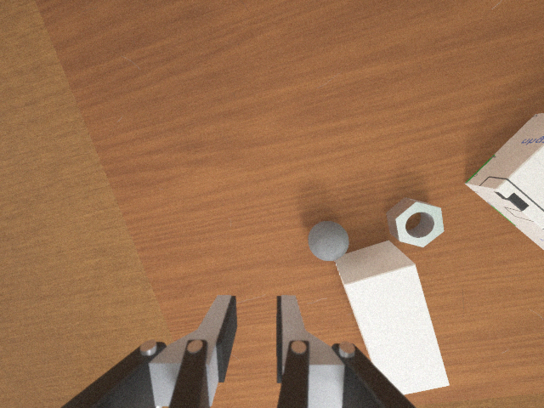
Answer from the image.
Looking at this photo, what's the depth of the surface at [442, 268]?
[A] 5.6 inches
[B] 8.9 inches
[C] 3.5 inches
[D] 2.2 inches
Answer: B
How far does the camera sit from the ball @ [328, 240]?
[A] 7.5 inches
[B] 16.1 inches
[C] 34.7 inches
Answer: A
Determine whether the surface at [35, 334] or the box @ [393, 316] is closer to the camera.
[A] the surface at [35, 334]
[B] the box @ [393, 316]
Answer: B
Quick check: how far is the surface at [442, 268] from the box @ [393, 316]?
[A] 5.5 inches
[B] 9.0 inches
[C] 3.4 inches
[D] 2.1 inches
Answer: C
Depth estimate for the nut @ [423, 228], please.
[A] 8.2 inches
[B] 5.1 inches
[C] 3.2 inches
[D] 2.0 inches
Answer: A
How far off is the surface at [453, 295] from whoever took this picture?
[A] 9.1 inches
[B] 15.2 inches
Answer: A
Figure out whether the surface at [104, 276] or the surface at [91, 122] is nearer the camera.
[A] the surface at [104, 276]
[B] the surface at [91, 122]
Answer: B
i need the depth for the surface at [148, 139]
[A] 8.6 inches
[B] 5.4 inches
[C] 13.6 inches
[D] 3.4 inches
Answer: A
